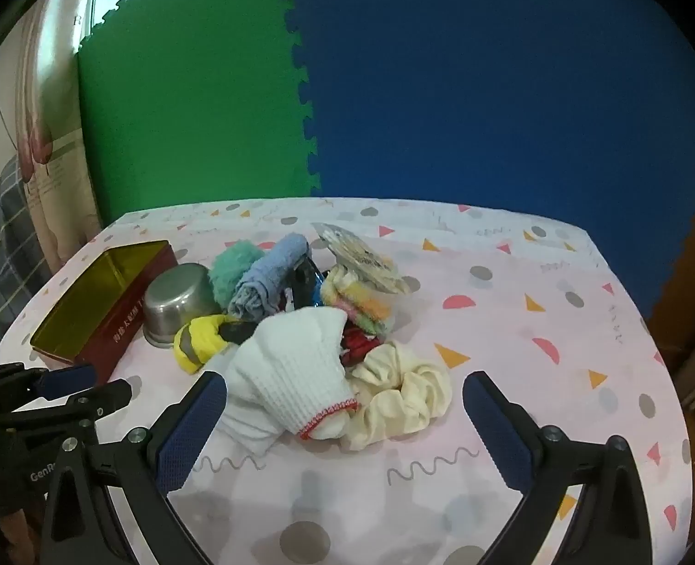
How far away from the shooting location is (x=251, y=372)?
169 mm

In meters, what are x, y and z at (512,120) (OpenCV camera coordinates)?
(0.288, -0.285, 0.372)

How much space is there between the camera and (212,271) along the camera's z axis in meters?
0.27

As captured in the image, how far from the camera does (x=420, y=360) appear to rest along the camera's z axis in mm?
207

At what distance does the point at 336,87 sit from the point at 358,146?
12.1 cm

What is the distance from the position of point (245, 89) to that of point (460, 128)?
41.4cm

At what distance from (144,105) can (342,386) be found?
79.9 centimetres

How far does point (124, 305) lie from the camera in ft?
0.85

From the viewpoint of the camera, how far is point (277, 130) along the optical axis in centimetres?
48.7

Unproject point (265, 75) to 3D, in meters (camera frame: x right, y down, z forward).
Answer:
(-0.154, -0.396, 0.417)

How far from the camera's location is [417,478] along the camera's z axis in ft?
0.51

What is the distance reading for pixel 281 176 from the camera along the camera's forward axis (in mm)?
543

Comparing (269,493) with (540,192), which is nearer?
(269,493)

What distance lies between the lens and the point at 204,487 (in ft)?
0.48

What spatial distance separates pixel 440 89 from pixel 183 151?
57.3 centimetres

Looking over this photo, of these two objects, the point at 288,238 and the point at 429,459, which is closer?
the point at 429,459

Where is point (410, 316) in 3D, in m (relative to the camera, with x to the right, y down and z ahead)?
(0.064, 0.034, 0.279)

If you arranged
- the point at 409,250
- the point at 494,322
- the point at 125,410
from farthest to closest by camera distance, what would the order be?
the point at 409,250, the point at 494,322, the point at 125,410

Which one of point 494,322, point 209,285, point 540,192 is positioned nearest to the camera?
point 494,322

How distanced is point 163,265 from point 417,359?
13.83 inches

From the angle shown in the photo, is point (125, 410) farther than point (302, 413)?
Yes

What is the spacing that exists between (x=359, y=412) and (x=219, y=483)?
0.12 metres

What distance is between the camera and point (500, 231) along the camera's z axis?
41.3 cm
